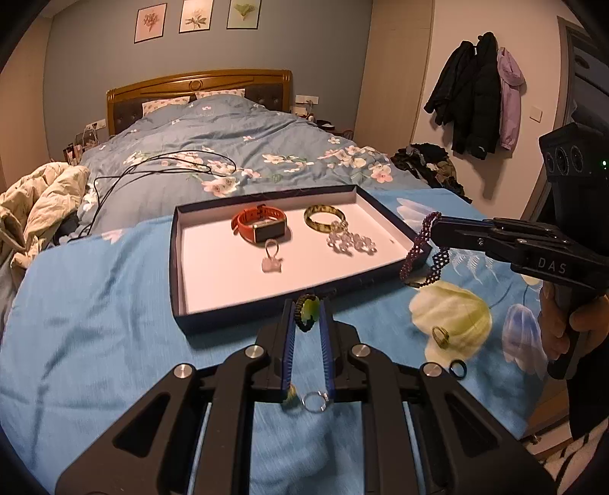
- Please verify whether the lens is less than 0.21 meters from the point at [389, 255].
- no
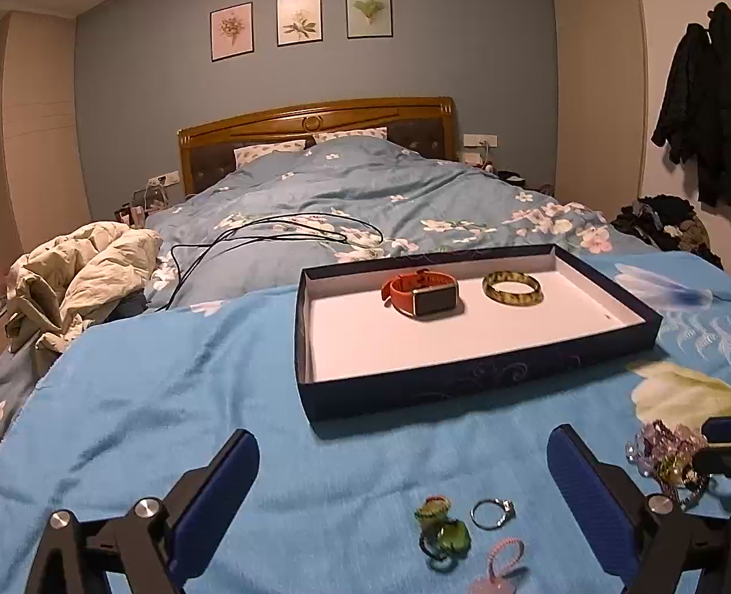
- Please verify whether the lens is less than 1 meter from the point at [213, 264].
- yes
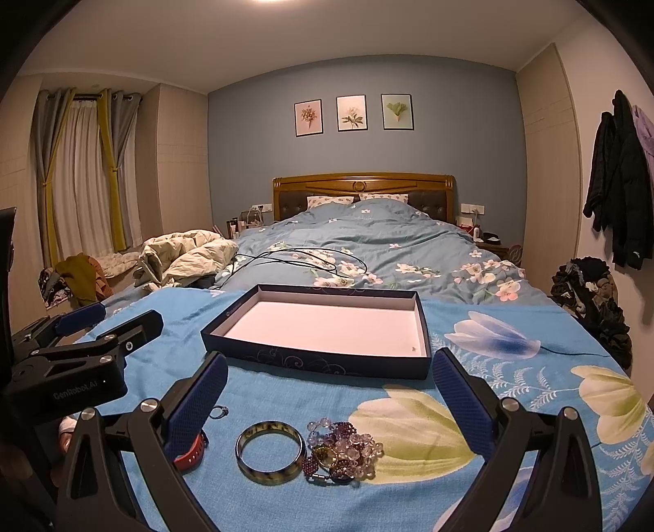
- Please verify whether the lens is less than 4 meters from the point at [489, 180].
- yes
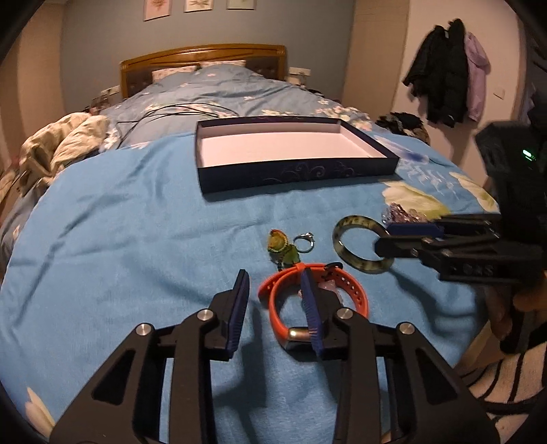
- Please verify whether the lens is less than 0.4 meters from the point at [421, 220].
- yes
